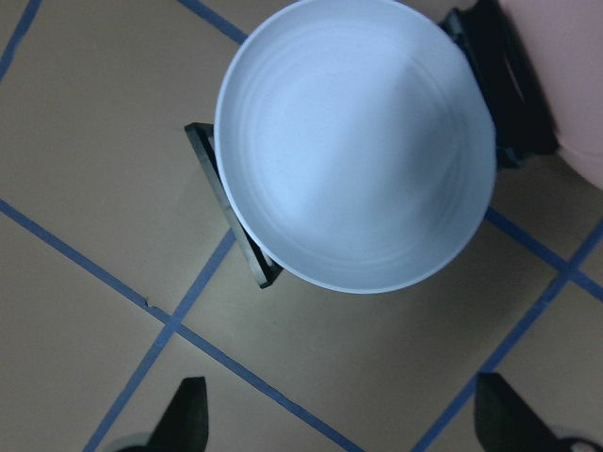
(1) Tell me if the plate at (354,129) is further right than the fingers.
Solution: Yes
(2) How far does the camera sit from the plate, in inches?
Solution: 12.6 inches
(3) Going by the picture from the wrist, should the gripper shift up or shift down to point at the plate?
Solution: Up
